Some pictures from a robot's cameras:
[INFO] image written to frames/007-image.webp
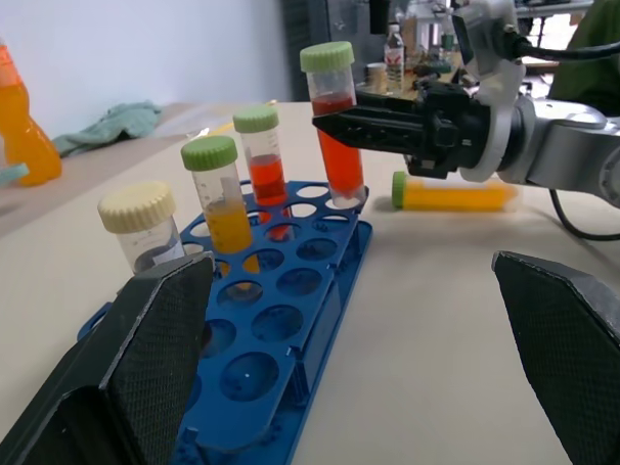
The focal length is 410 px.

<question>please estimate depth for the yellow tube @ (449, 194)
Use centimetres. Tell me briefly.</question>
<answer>Roughly 37.4 centimeters.</answer>
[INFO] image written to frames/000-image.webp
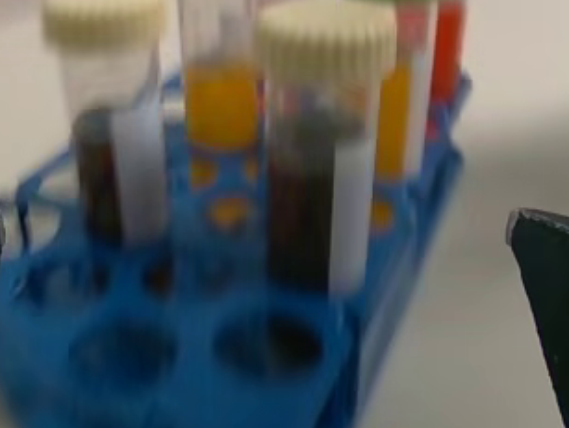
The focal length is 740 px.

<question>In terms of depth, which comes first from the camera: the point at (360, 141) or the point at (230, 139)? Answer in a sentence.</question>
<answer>The nearer one is the point at (360, 141).</answer>
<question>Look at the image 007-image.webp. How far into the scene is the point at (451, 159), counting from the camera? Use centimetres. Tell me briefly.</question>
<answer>Depth: 27.1 centimeters.</answer>
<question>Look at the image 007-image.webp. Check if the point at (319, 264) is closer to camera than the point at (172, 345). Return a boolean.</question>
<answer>False</answer>
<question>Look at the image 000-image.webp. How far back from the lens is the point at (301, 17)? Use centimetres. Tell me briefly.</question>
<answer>About 17.2 centimeters from the camera.</answer>
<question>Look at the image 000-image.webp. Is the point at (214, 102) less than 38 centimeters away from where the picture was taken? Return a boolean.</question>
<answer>True</answer>
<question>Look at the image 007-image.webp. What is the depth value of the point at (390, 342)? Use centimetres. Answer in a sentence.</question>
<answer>The depth is 25.0 centimeters.</answer>
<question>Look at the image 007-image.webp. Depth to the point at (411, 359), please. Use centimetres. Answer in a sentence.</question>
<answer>That's 23.7 centimeters.</answer>
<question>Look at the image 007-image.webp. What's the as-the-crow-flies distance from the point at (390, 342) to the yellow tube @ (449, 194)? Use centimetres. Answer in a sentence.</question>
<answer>I'd say 18.2 centimeters.</answer>
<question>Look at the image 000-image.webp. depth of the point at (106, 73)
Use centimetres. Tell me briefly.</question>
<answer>Depth: 18.9 centimeters.</answer>
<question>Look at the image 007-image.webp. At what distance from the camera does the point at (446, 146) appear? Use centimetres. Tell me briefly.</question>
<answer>Close to 26.2 centimeters.</answer>
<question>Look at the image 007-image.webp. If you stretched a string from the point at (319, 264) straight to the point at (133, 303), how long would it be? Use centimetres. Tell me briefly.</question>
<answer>Close to 18.7 centimeters.</answer>
